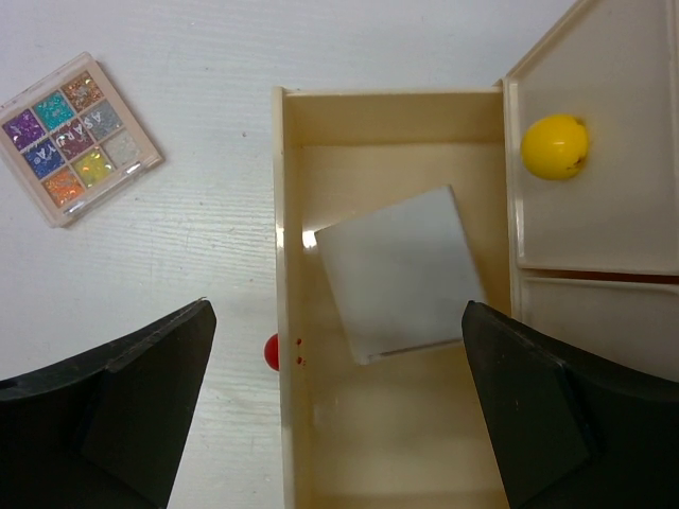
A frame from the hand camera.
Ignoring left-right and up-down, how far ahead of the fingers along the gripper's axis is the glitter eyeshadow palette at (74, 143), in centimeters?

Roughly 11.5 cm.

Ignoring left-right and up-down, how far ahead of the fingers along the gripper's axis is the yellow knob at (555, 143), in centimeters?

Roughly 2.2 cm.

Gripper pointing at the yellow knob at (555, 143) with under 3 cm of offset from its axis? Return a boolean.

false

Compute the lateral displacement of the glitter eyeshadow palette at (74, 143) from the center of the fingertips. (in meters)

Estimate: 0.147 m left.

